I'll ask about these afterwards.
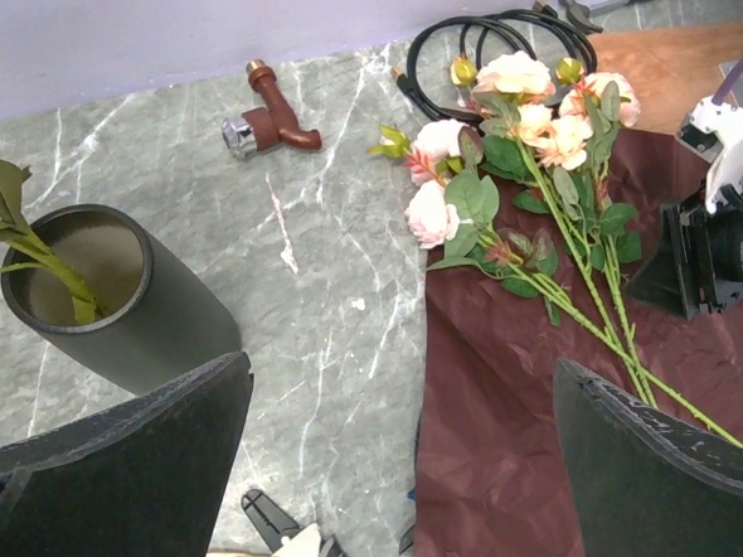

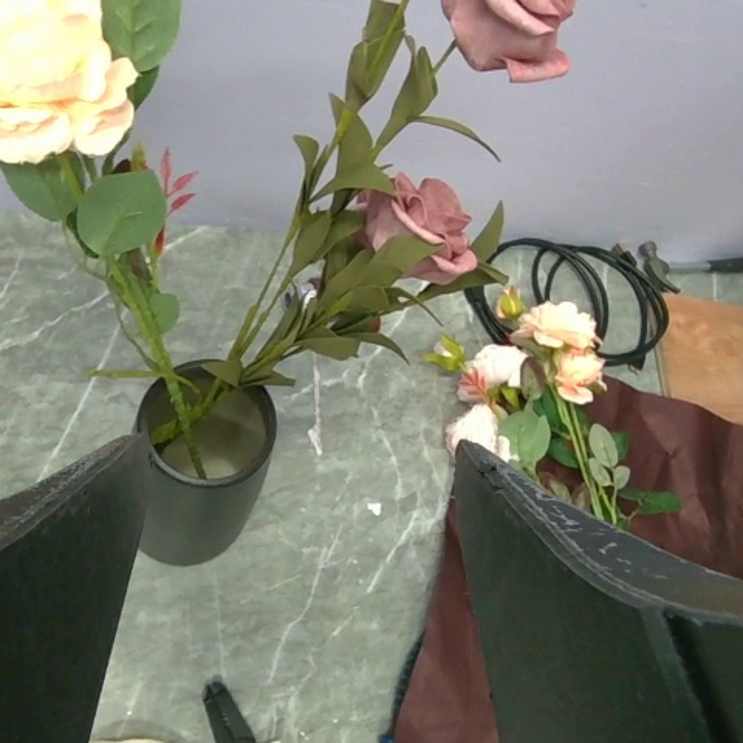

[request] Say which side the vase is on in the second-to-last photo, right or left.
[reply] left
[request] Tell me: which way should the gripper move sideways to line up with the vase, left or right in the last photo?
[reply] left
